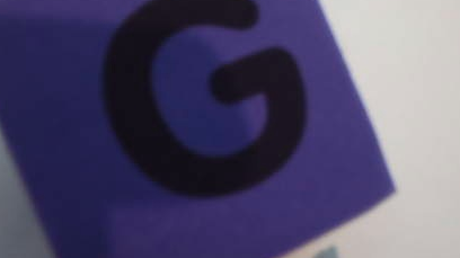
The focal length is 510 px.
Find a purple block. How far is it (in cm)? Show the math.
Pixel: (171, 91)
Edges: (25, 180), (337, 46)
Span in pixels = √((337 - 25)² + (180 - 46)²) = 340 px
Physical span ≈ 4.9 cm
Depth = focal length × physical span / span in pixels = 510 × 4.9 / 340 = 7.3 cm
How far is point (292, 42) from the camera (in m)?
0.080
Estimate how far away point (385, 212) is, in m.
0.133
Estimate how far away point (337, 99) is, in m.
0.081
